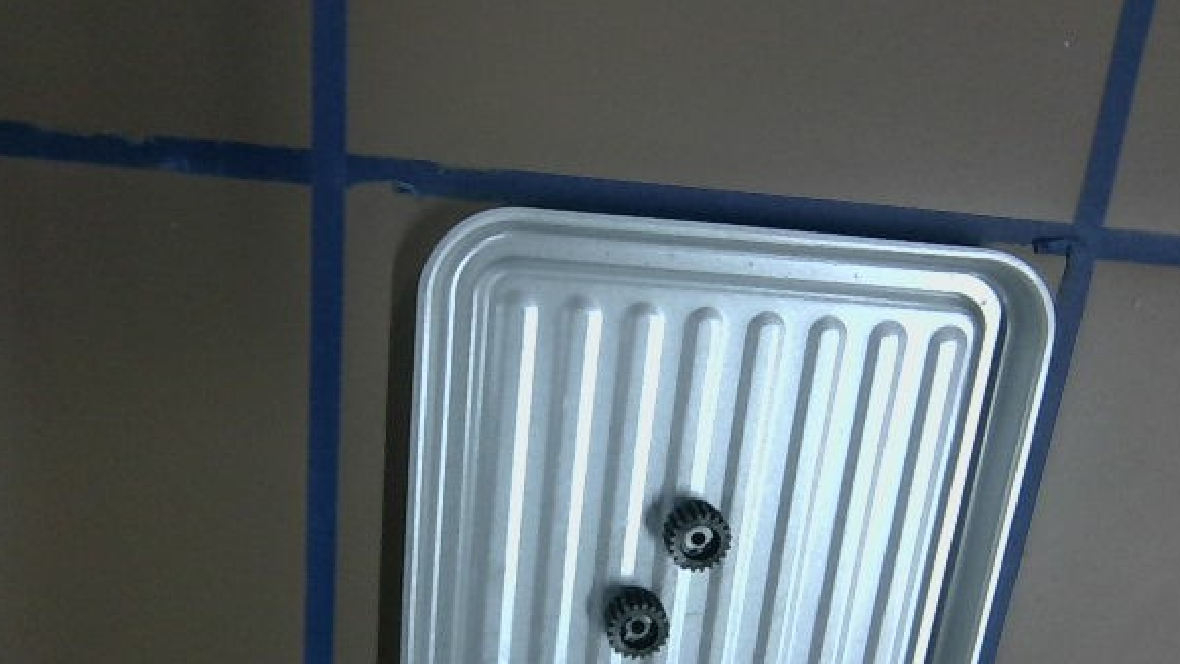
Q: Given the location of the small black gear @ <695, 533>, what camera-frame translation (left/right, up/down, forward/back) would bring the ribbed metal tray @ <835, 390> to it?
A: 4.5 centimeters left, 4.7 centimeters down and 0.6 centimeters forward
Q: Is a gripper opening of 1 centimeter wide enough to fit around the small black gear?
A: Nope
